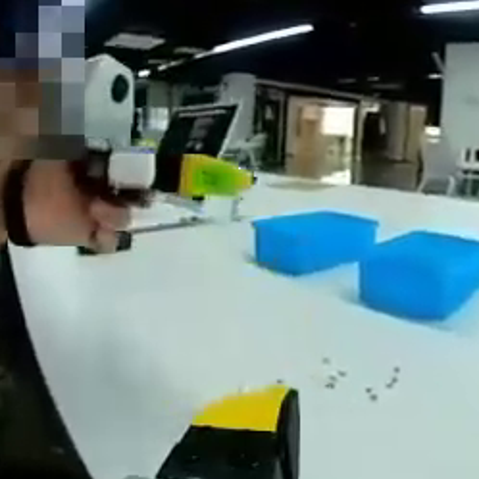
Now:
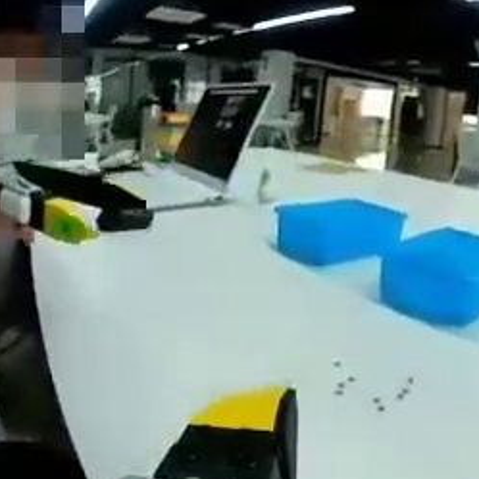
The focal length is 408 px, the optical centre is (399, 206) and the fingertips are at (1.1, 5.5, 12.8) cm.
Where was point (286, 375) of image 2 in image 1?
[277, 375]
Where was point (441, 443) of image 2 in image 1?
[433, 424]
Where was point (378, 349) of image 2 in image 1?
[362, 345]
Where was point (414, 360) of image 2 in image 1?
[398, 353]
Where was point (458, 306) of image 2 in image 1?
[436, 302]
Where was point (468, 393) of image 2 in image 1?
[454, 380]
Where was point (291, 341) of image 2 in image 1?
[277, 343]
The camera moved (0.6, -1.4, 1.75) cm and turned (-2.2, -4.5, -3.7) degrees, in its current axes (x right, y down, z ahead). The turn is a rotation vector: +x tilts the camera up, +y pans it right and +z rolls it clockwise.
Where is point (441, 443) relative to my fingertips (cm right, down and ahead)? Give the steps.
Match in image 1: (433, 424)
Lens distortion: too large to triangulate
Depth by eye ≈ 23.1 cm
Right of the camera ≈ 2.7 cm
Down from the camera ≈ 15.3 cm
Offset = (right, down, depth) - fingertips = (2.7, 15.3, 23.1) - (1.1, 5.5, 12.8) = (1.6, 9.8, 10.3) cm
If I closed now, would that point be between the fingertips? no
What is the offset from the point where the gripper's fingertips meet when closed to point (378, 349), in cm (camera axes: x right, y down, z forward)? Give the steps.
Match in image 1: (362, 345)
Lens distortion: small
With the camera's turn undone = (362, 345) rotated by (2.2, 4.5, 3.7) degrees = (386, 326)
Shift in y = 326 - 349 = -23 px
Pixels from centre = 326 - 206 = 120 px
Depth = (focal length * move down - pixels from centre * move ahead) / shift = (408 * (-1.4) - 120 * 1.75) / (-23) = (-571.2 - 210) / (-23) = -781.2 / (-23) = 34.0 cm
Right of the camera ≈ -1.9 cm
Down from the camera ≈ 12.5 cm
Offset = (right, down, depth) - fingertips = (-1.9, 12.5, 34.0) - (1.1, 5.5, 12.8) = (-3.0, 7.0, 21.2) cm
If I closed now, would that point be between the fingertips? no
